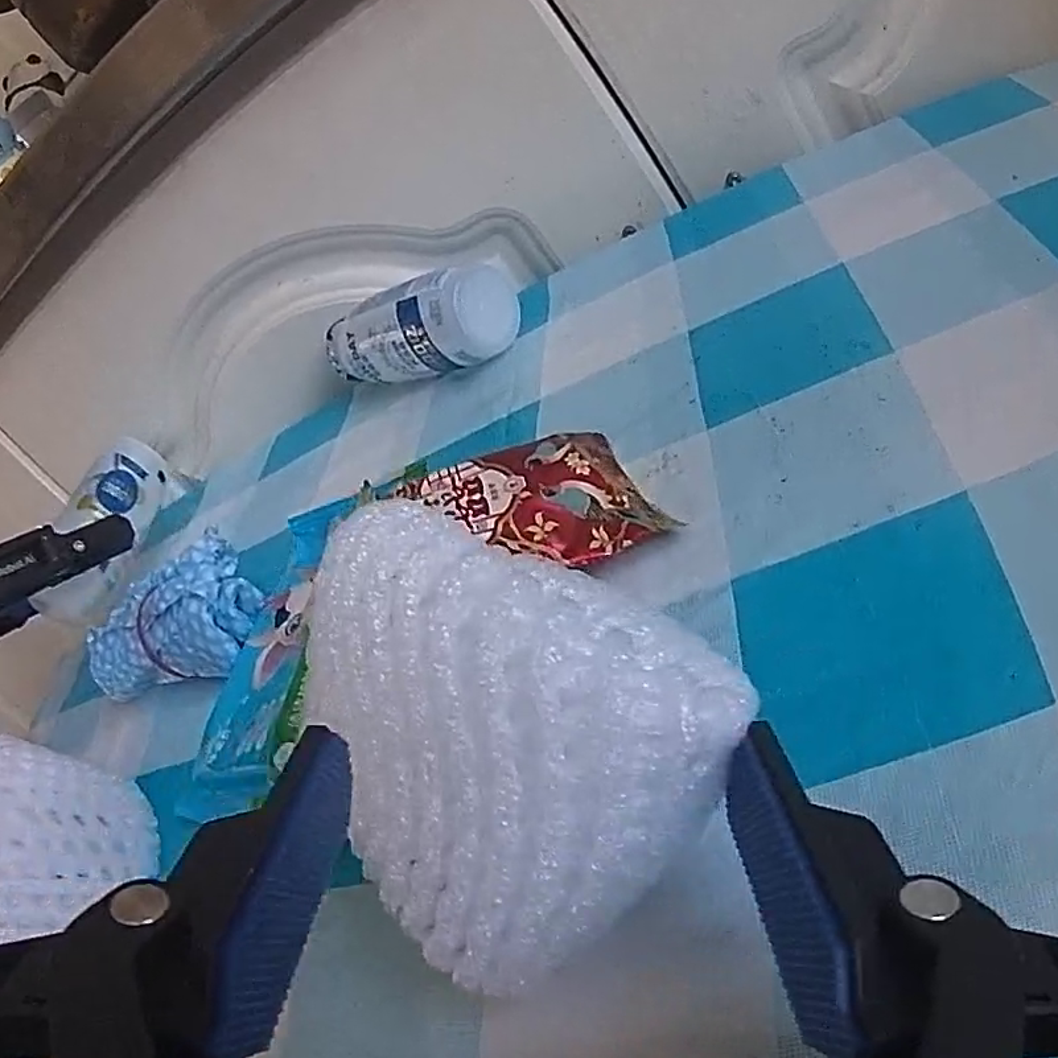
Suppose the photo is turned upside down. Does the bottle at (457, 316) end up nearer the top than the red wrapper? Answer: no
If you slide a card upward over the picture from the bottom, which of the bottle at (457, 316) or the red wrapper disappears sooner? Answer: the red wrapper
